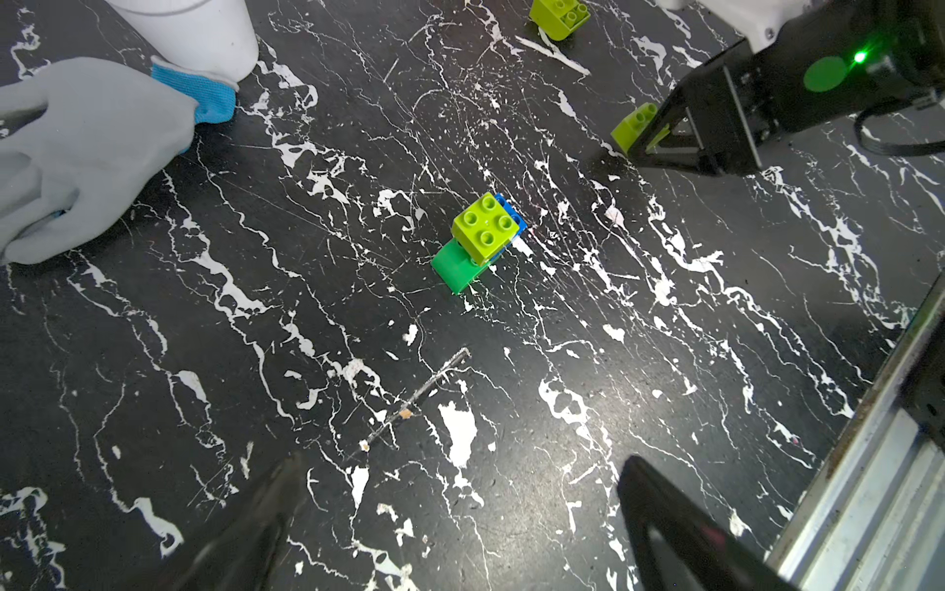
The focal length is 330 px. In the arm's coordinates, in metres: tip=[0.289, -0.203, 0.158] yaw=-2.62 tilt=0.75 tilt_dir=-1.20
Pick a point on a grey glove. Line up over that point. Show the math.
Grey glove: at (80, 161)
Going straight down, the gripper lands at: (433, 423)
Error right in the image ≈ -0.238 m
Error up in the image ≈ 0.158 m
Image right, in the arm's axes = (cos(yaw), sin(yaw)) = (cos(-2.62), sin(-2.62)) = (-0.867, -0.498)
Image up, in the arm's axes = (-sin(yaw), cos(yaw)) = (0.498, -0.867)
Move = error right * image right + error up * image up = -0.238 * (-0.867, -0.498) + 0.158 * (0.498, -0.867) = (0.285, -0.018) m
New position = tip + move = (0.289, -0.203) + (0.285, -0.018) = (0.574, -0.221) m
Distance to move = sqrt(0.285^2 + (-0.018)^2) = 0.286 m
Lined up before the move (within 0.02 m)? 0.286 >= 0.02, so no
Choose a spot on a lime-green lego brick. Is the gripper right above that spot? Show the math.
Lime-green lego brick: at (484, 226)
Going straight down, the gripper lands at: (433, 423)
Error right in the image ≈ 0.026 m
Error up in the image ≈ 0.116 m
Image right, in the arm's axes = (cos(yaw), sin(yaw)) = (cos(-2.62), sin(-2.62)) = (-0.867, -0.498)
Image up, in the arm's axes = (-sin(yaw), cos(yaw)) = (0.498, -0.867)
Move = error right * image right + error up * image up = 0.026 * (-0.867, -0.498) + 0.116 * (0.498, -0.867) = (0.035, -0.114) m
New position = tip + move = (0.289, -0.203) + (0.035, -0.114) = (0.324, -0.317) m
Distance to move = sqrt(0.035^2 + (-0.114)^2) = 0.119 m
Lined up (within 0.02 m)? 0.119 >= 0.02, so no
